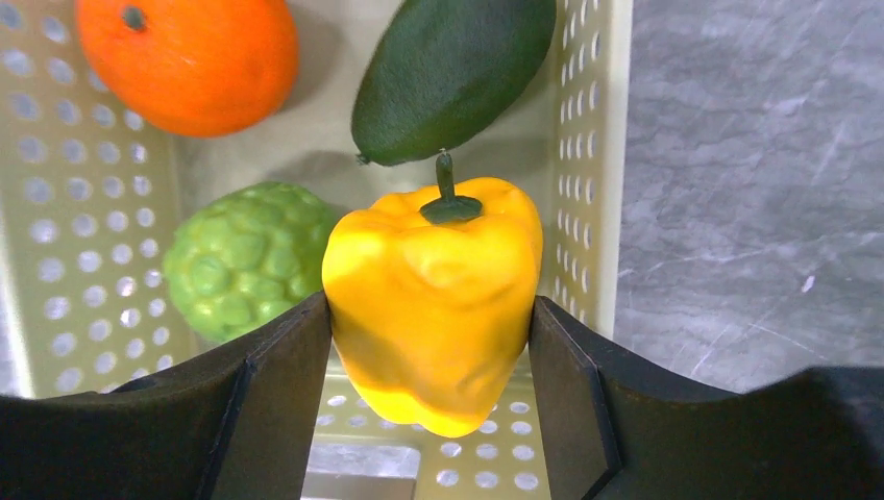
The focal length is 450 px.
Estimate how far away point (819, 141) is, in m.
0.20
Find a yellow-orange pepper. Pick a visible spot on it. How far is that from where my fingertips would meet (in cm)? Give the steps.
Where the fingertips would meet: pixel (432, 304), depth: about 14.9 cm
Yellow-orange pepper: pixel (431, 263), depth: about 12.7 cm
Ahead = object depth - fingertip depth = 12.7 - 14.9 = -2.2 cm
Right of the fingertips: about 0.0 cm
Down from the fingertips: about -1.4 cm
Total distance = sqrt(ahead^2 + right^2 + down^2) = sqrt((-2.2)^2 + 0.0^2 + (-1.4)^2) = 2.6 cm
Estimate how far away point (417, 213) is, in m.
0.15
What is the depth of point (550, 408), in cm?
11.5
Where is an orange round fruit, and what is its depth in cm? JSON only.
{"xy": [194, 59], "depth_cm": 15.4}
